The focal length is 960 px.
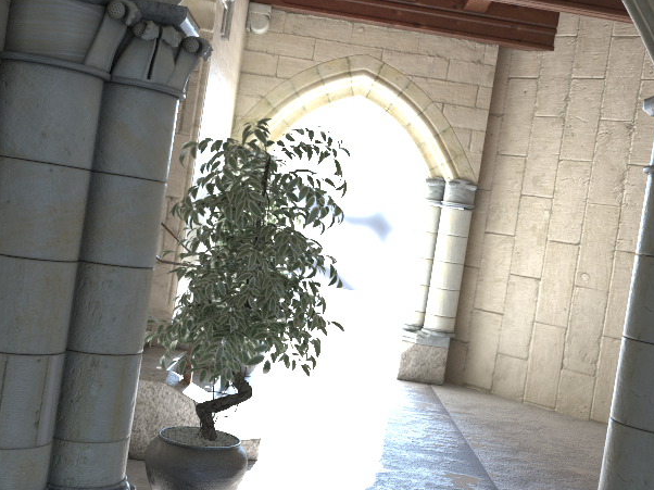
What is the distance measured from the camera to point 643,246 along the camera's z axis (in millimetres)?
2605

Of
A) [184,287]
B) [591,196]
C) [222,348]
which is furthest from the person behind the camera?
[591,196]

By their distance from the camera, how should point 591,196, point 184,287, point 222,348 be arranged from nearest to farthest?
point 222,348 → point 184,287 → point 591,196

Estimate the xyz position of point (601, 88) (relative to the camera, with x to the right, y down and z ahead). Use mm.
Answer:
(2204, -1256, 7669)

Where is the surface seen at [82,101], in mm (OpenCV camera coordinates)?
(-593, -348, 2363)

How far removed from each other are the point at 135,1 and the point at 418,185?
25.3 ft

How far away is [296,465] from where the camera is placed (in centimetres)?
487

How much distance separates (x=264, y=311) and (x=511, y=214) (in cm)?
490

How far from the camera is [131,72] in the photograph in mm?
2461

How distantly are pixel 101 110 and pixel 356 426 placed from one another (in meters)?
3.93

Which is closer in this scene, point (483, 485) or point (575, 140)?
point (483, 485)

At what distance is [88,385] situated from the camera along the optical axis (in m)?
2.49

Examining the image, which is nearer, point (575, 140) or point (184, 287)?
point (184, 287)

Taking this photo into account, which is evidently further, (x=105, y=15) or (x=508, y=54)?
(x=508, y=54)

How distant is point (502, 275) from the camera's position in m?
8.16

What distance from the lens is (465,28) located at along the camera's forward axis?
8.00 m

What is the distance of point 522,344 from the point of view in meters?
7.97

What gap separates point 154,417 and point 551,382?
4.15m

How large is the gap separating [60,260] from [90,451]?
0.52 m

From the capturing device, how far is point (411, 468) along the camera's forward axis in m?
5.15

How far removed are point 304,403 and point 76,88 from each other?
175 inches

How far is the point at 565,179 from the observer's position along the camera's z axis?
783 centimetres

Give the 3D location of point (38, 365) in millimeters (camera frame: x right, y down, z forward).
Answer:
(-700, 294, 2365)
